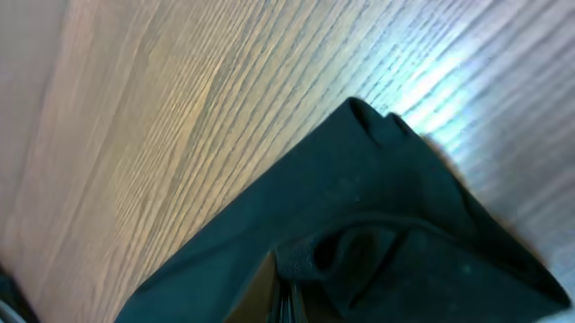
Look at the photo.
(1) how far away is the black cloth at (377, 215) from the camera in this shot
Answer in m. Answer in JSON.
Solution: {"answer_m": 0.168}
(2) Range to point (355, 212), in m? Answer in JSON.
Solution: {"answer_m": 0.176}
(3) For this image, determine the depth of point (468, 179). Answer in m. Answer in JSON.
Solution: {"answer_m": 0.149}
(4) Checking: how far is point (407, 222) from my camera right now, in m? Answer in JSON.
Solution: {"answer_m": 0.161}
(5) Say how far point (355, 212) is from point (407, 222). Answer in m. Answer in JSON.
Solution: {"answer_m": 0.030}
